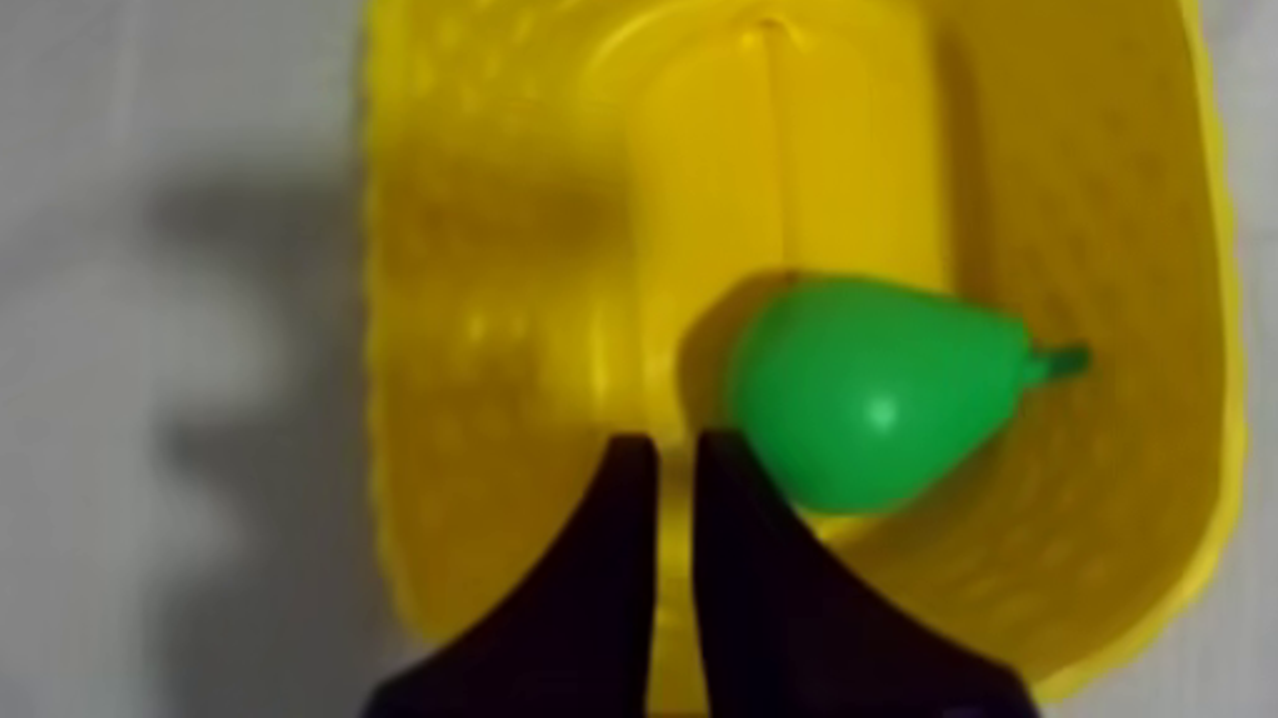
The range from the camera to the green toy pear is 237 millimeters.
